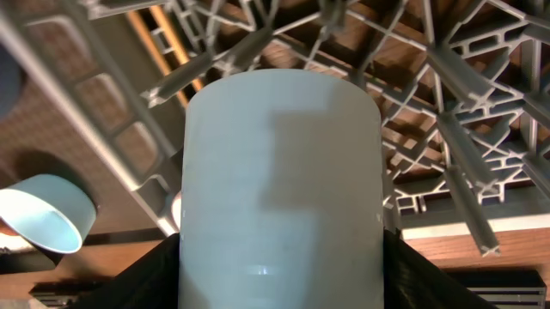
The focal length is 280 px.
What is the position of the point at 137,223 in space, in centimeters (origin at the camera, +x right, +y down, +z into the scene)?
(-19.4, 10.1, 39.7)

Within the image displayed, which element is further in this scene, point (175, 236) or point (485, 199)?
point (485, 199)

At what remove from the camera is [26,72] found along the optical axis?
0.282 meters

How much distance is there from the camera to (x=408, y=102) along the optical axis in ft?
0.662

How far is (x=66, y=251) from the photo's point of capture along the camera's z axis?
0.392 meters

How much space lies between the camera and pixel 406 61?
0.205 m

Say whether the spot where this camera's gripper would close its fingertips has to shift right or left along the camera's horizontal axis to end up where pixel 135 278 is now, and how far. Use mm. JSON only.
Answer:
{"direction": "left", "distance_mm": 31}

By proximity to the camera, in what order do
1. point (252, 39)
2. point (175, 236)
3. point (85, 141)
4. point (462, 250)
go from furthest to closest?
point (85, 141) > point (462, 250) > point (252, 39) > point (175, 236)

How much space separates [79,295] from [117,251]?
0.616 ft

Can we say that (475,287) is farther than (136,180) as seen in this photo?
Yes

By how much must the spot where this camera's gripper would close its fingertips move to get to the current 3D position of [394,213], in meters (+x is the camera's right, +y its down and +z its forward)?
(0.099, 0.014, 0.132)

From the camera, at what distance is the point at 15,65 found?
0.846ft

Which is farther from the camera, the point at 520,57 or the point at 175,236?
the point at 520,57

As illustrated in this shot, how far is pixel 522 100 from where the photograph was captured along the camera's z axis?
7.46 inches

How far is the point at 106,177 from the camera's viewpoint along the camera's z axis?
352 mm

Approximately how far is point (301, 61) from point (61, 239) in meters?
0.428

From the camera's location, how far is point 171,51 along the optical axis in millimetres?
228

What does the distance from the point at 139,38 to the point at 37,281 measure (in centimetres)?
69.2

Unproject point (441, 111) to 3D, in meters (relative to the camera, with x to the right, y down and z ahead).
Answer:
(0.124, -0.031, 0.203)

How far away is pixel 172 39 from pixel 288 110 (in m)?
0.176

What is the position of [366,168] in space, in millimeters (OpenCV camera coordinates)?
(27, 5, 81)

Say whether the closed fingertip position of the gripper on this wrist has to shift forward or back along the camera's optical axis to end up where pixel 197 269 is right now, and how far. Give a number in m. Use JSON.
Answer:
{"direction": "back", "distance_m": 0.020}

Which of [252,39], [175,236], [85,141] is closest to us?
[175,236]

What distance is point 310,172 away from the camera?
7.2cm

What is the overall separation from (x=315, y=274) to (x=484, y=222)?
6.71 inches

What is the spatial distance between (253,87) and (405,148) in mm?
194

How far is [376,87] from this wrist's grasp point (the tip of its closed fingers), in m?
0.158
